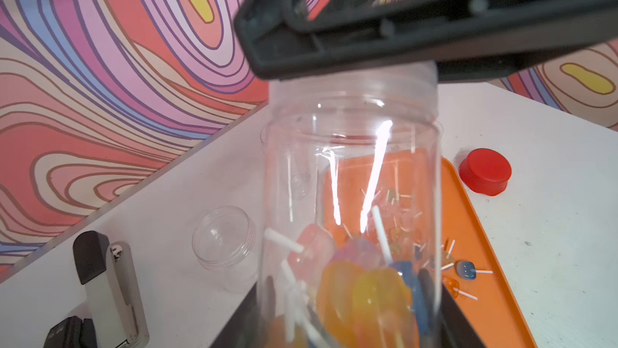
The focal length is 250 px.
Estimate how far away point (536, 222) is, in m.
0.363
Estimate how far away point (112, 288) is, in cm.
29.2
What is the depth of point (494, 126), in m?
0.488
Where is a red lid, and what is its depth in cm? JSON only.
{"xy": [485, 169], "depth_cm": 39.2}
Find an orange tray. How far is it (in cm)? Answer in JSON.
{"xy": [493, 313], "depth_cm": 29.3}
